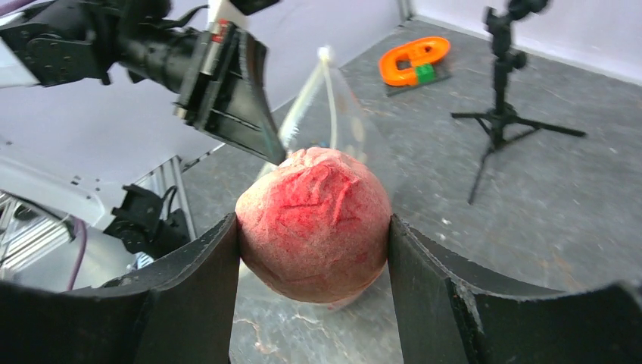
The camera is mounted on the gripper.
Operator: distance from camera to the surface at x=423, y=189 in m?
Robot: 0.497 m
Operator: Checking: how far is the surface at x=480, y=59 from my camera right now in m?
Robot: 0.637 m
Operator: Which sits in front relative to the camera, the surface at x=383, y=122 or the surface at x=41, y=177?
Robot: the surface at x=41, y=177
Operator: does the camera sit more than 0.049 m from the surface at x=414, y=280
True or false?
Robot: true
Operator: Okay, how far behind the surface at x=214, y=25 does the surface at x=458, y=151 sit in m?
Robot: 0.234 m
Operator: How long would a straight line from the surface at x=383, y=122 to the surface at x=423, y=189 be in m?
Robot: 0.184 m
